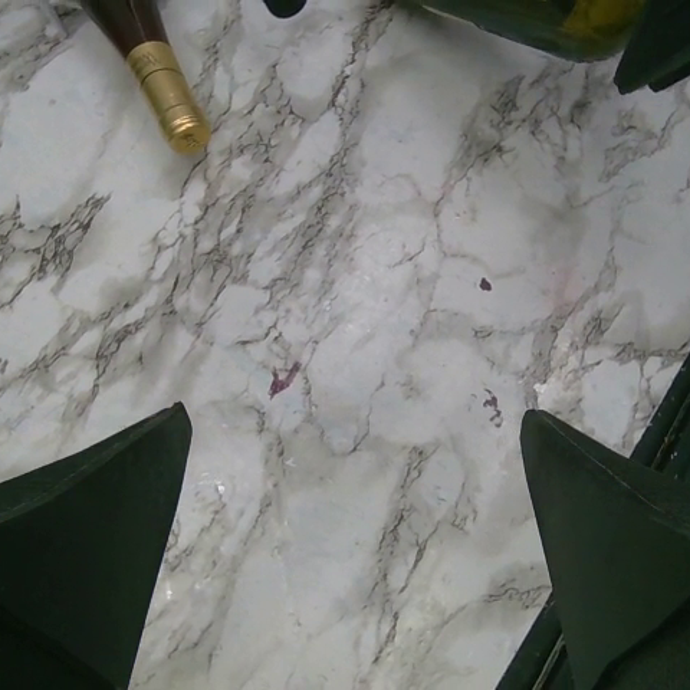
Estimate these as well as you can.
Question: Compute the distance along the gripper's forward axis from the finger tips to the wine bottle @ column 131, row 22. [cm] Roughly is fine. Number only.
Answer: 30

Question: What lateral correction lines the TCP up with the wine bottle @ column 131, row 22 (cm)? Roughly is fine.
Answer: left 15

